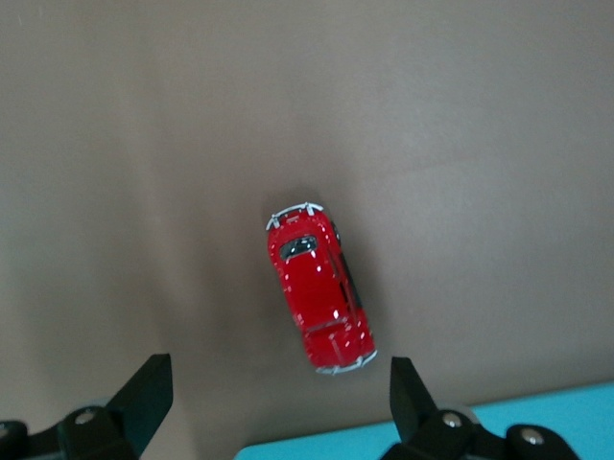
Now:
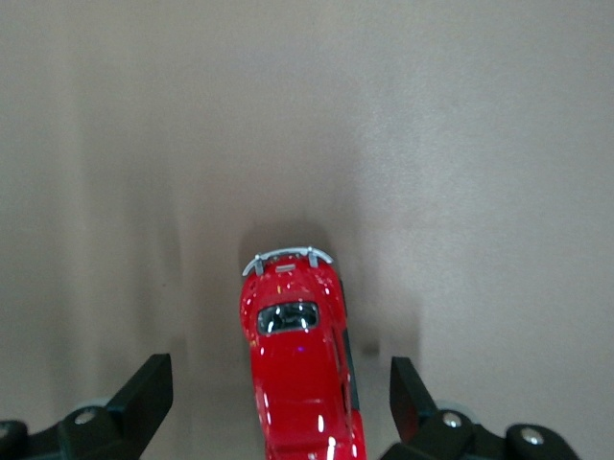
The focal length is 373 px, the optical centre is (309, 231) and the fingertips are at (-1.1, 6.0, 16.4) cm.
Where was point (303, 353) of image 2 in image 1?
[310, 267]
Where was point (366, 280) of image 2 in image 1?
[352, 221]
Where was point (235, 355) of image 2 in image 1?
[272, 286]
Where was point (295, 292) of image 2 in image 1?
[300, 231]
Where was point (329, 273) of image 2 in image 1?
[322, 217]
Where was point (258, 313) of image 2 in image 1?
[279, 249]
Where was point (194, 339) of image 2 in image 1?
[245, 282]
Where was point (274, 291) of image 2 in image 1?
[287, 233]
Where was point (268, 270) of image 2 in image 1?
[282, 224]
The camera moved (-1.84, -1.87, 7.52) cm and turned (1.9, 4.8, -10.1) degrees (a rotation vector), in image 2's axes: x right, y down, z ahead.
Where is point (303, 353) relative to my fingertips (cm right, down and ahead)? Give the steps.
Match in image 1: (310, 267)
Lens distortion: small
Corrected for the turn = (310, 267) rotated by (-1.9, -4.8, 10.1) degrees = (271, 276)
Parallax in y = 276 - 353 = -77 px
Pixels from centre = 276 - 231 = 45 px
Depth = (focal length · move down - pixels from centre · move ahead) / parallax = (373 · (-1.87) - 45 · 7.52) / (-77) = (-697.51 - 338.4) / (-77) = -1035.91 / (-77) = 13.5 cm
Right of the camera = (x - centre x) · depth / focal length = (303 - 309) · 13.5 / 373 = -0.2 cm
Down from the camera = (y - centre y) · depth / focal length = (353 - 231) · 13.5 / 373 = 4.4 cm
Offset = (right, down, depth) - fingertips = (-0.2, 4.4, 13.5) - (-1.1, 6.0, 16.4) = (0.9, -1.6, -2.9) cm
If I closed now, would that point be between the fingertips? no
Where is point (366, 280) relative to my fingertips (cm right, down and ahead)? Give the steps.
Match in image 1: (352, 221)
Lens distortion: small
Corrected for the turn = (352, 221) rotated by (-1.9, -4.8, 10.1) degrees = (321, 238)
Parallax in x = 321 - 366 = -45 px
Pixels from centre = 321 - 309 = 12 px
Depth = (focal length · move right - pixels from centre · move ahead) / parallax = (373 · (-1.84) - 12 · 7.52) / (-45) = (-686.32 - 90.24) / (-45) = -776.56 / (-45) = 17.3 cm
Right of the camera = (x - centre x) · depth / focal length = (366 - 309) · 17.3 / 373 = 2.6 cm
Down from the camera = (y - centre y) · depth / focal length = (280 - 231) · 17.3 / 373 = 2.3 cm
Offset = (right, down, depth) - fingertips = (2.6, 2.3, 17.3) - (-1.1, 6.0, 16.4) = (3.7, -3.7, 0.9) cm
If I closed now, would that point be between the fingertips? no
